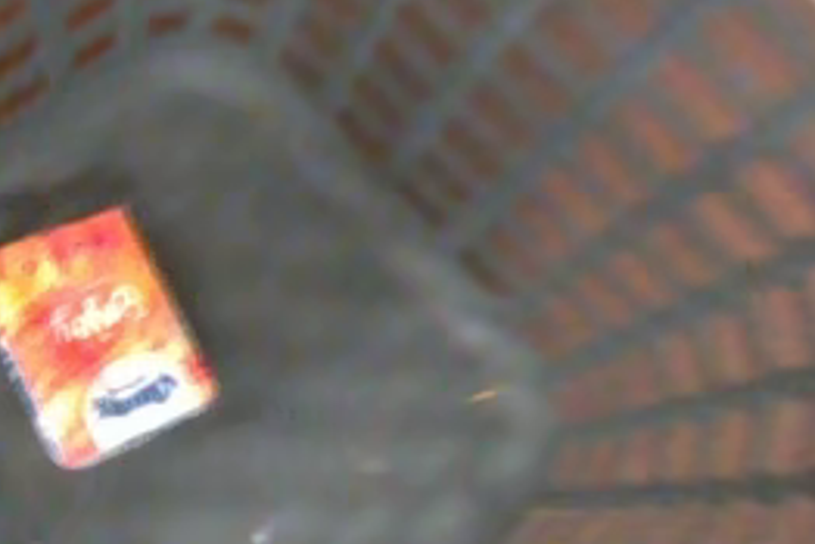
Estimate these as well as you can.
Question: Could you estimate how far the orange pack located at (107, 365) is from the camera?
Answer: about 36.2 cm

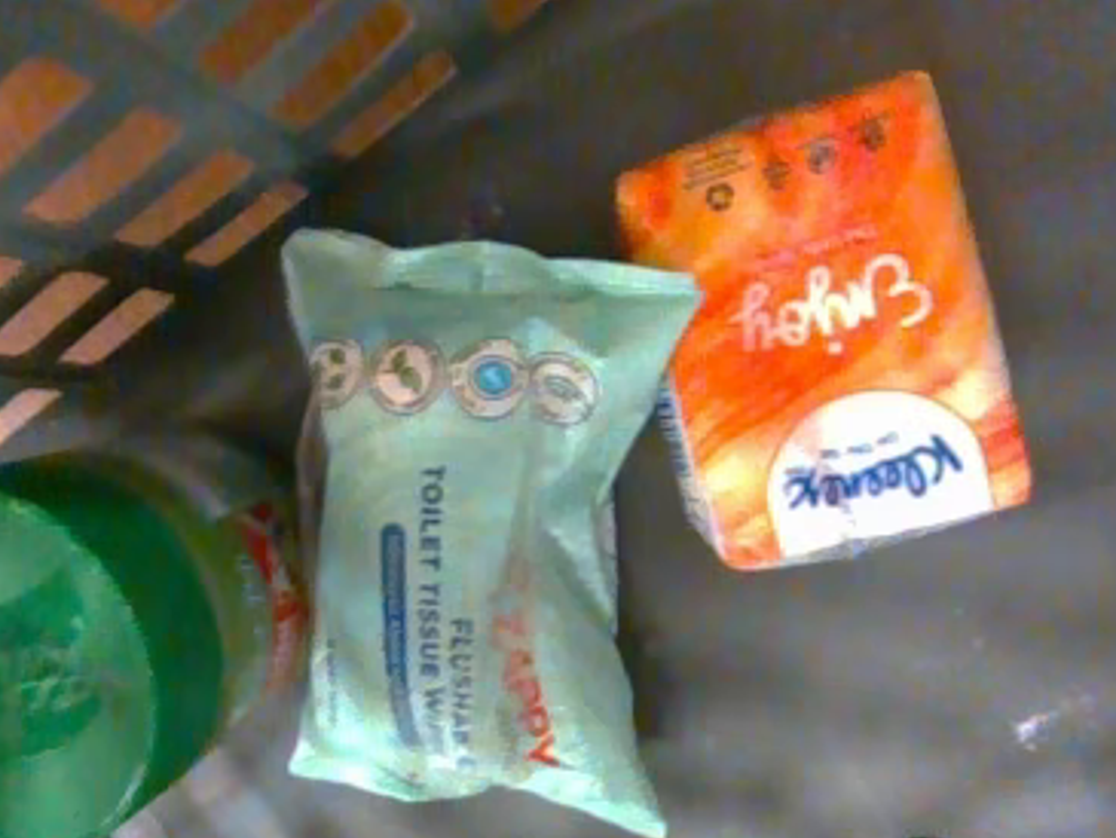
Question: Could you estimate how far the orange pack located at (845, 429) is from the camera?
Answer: about 18.2 cm

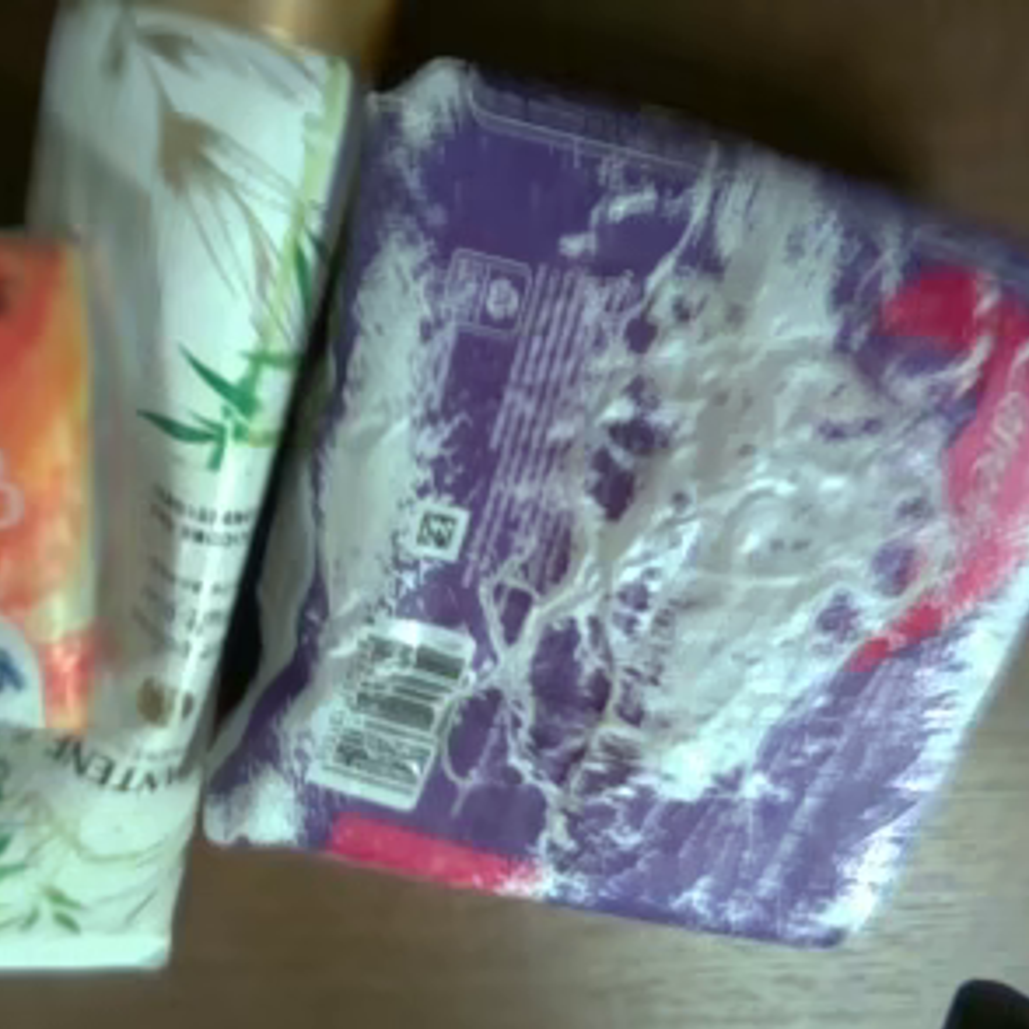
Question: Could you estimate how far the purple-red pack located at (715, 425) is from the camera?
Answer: about 16.2 cm

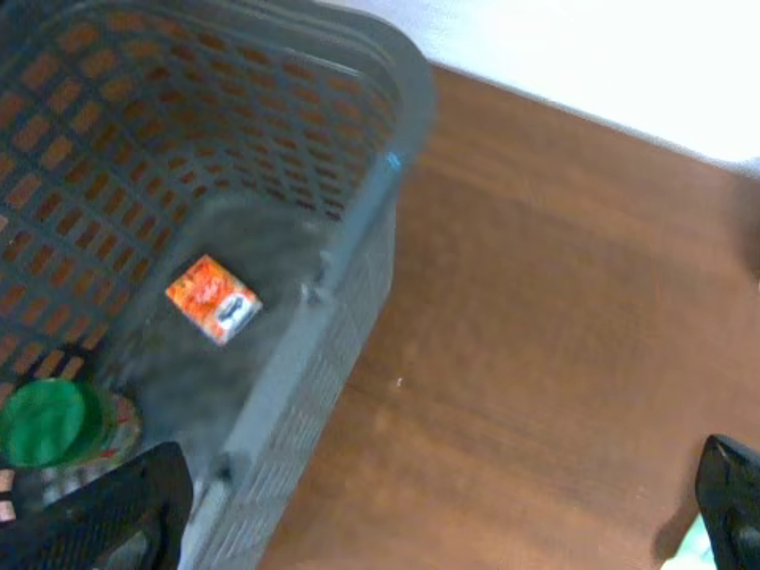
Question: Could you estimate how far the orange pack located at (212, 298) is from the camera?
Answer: about 49.3 cm

